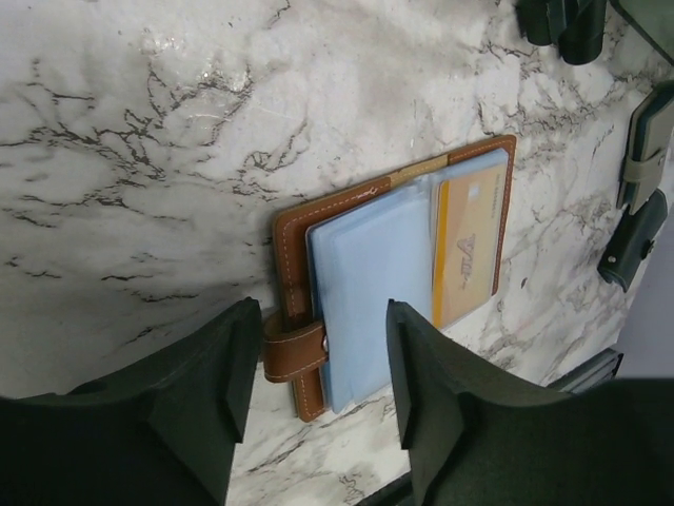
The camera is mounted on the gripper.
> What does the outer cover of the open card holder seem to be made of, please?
Leather or imitation leather
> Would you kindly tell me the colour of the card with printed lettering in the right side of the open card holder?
The card is yellow, with a paler tan-yellow area.
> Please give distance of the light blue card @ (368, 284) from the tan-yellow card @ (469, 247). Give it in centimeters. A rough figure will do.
approximately 8 cm
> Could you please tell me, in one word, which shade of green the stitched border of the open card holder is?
Brown
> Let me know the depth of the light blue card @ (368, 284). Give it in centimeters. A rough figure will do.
approximately 17 cm
